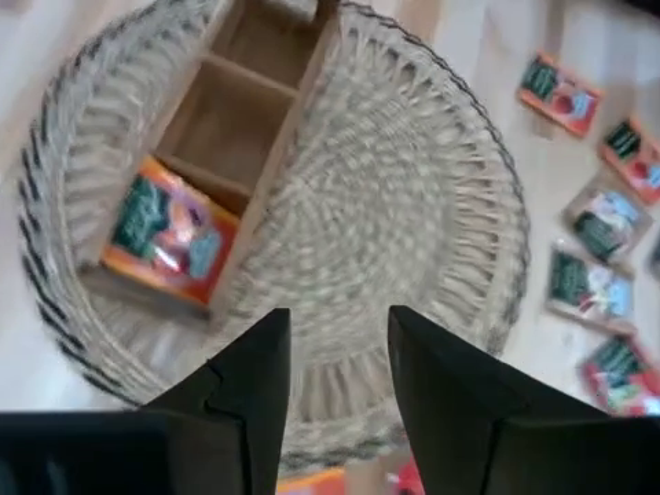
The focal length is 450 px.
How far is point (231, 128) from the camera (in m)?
0.320
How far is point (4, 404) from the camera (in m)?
0.254
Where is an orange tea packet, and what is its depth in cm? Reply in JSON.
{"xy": [167, 249], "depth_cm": 25.5}
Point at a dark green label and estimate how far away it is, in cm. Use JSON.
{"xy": [569, 288], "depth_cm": 36.3}
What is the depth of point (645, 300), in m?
0.381
